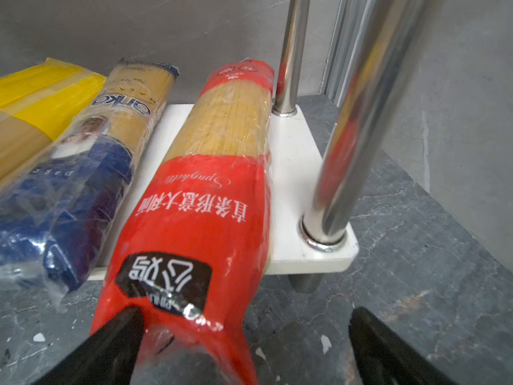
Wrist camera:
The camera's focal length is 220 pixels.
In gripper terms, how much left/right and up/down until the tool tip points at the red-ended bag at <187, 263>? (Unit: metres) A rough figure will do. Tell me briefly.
About 0.02 metres to the left and 0.03 metres up.
